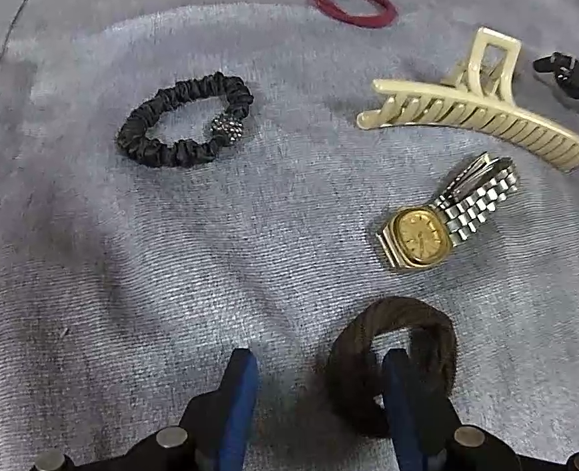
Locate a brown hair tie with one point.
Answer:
[354, 363]

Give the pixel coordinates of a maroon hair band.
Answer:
(353, 5)

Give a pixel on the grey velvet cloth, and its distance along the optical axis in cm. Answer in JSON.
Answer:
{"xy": [49, 265], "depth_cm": 12.9}

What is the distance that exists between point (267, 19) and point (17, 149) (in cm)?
15.1

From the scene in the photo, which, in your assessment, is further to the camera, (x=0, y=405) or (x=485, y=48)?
(x=485, y=48)

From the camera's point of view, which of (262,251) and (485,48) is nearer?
(262,251)

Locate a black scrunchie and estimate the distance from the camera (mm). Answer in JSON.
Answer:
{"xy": [182, 122], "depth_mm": 170}

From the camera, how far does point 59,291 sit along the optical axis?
0.125m

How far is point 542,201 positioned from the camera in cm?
17.5

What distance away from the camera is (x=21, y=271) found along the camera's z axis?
12.5 centimetres

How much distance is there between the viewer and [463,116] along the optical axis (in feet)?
0.569

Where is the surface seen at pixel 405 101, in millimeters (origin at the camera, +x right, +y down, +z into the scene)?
(49, -58, 164)

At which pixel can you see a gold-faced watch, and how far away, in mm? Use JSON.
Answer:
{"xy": [440, 221], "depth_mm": 151}

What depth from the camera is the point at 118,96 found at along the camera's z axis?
178 mm

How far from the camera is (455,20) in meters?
0.250

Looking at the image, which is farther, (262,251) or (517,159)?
(517,159)

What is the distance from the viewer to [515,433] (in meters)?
0.122

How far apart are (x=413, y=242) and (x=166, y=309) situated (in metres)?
0.089

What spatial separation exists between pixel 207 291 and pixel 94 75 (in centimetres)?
13.9

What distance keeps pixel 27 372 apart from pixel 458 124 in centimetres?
20.7

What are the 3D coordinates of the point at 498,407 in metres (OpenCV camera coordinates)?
(0.076, 0.062, 0.126)

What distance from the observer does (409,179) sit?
0.555 feet
